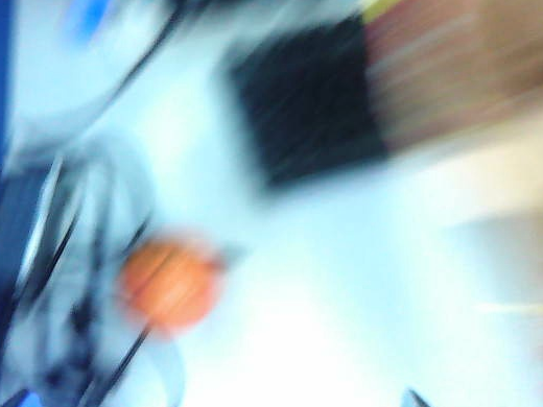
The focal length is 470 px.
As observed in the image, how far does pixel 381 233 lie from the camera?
1.244ft

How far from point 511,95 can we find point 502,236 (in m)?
0.108

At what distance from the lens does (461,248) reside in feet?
1.201

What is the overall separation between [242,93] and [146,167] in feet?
0.368

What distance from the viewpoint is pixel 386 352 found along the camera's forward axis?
13.95 inches

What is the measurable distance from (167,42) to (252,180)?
16.8 cm

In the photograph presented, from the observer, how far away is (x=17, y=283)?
394 millimetres

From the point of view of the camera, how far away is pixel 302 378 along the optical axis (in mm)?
359

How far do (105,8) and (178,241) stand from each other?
29.4cm

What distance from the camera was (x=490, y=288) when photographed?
1.164ft

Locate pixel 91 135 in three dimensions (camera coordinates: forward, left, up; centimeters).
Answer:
(44.8, 17.1, 6.5)

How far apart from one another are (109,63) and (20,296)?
23.6cm

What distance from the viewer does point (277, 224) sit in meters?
0.395

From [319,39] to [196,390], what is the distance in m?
0.299

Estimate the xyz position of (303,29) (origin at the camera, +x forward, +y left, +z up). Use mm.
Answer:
(398, -26, 145)

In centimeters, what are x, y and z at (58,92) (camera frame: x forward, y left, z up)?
(46.9, 21.1, 11.0)

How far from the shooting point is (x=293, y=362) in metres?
0.363

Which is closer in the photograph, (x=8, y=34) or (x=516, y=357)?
(x=516, y=357)

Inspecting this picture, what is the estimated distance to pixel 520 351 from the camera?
0.340 m

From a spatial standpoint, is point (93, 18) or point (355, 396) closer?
point (355, 396)
